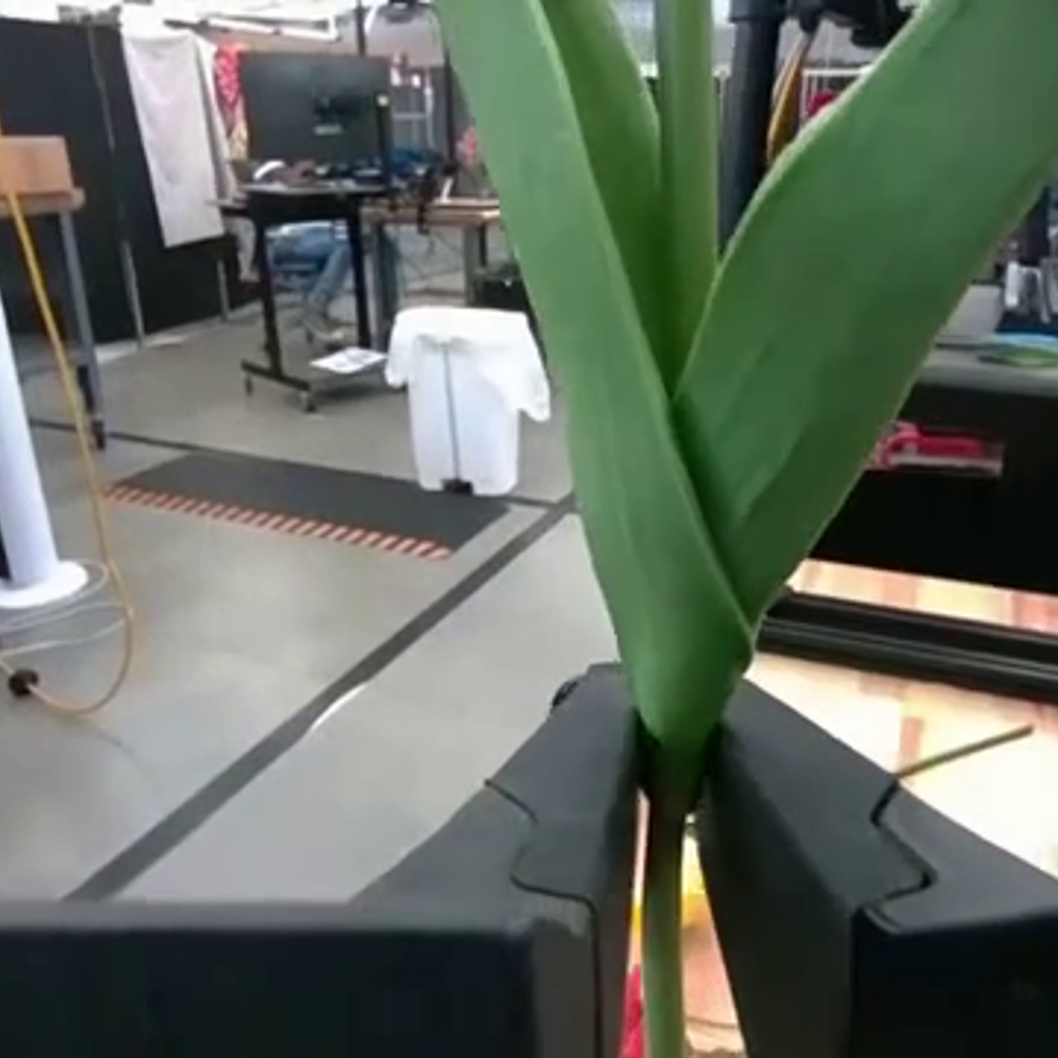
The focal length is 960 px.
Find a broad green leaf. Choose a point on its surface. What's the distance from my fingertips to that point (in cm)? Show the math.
Where the fingertips would meet: pixel (667, 704), depth ≈ 11.0 cm
Broad green leaf: pixel (900, 189), depth ≈ 7.1 cm
Forward = object depth - fingertip depth = 7.1 - 11.0 = -3.9 cm
Right of the fingertips ≈ 1.4 cm
Down from the fingertips ≈ -4.5 cm
Straight-line distance = √(forward² + right² + down²) = √((-3.9)² + 1.4² + (-4.5)²) = 6.1 cm
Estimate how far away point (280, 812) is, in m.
1.83
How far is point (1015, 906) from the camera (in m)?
0.06
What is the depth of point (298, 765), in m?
1.97
